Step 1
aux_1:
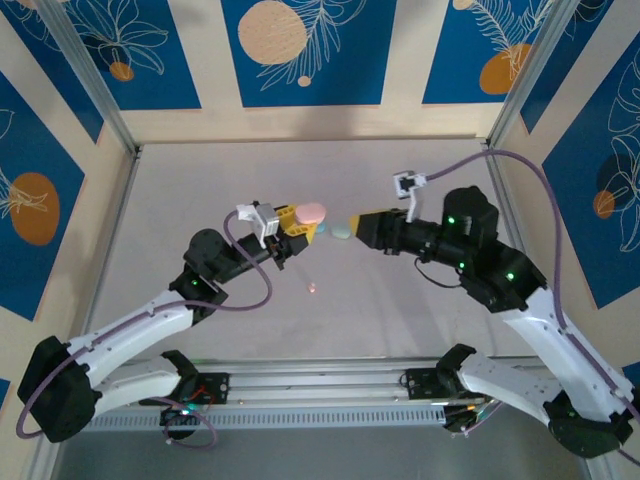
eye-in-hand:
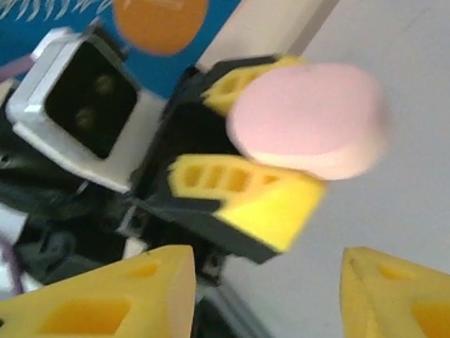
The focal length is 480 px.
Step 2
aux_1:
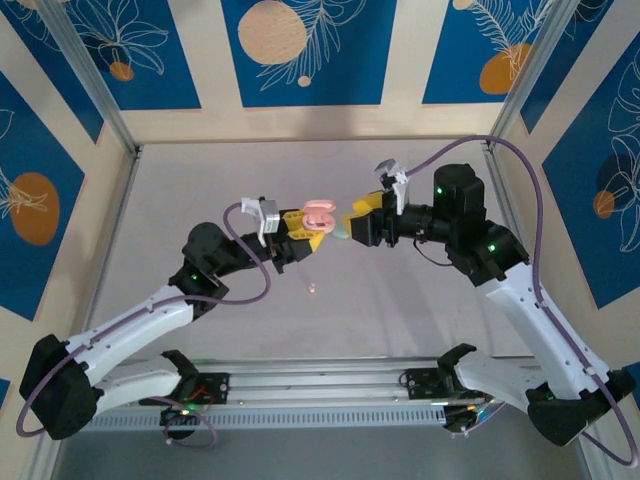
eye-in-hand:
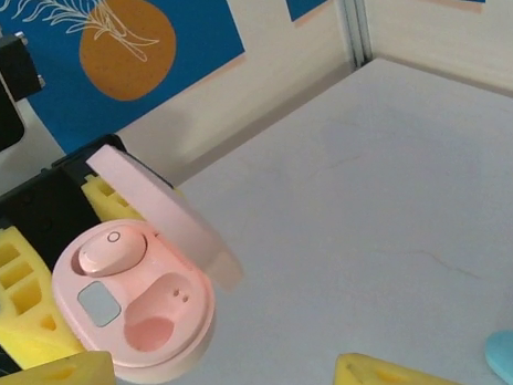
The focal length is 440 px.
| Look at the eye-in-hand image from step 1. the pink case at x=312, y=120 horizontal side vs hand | right |
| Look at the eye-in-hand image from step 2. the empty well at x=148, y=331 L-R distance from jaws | left: 2.1 cm |
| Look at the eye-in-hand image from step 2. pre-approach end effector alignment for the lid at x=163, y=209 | left: 1.6 cm, up: 2.4 cm |
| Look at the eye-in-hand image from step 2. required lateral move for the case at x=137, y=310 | left |
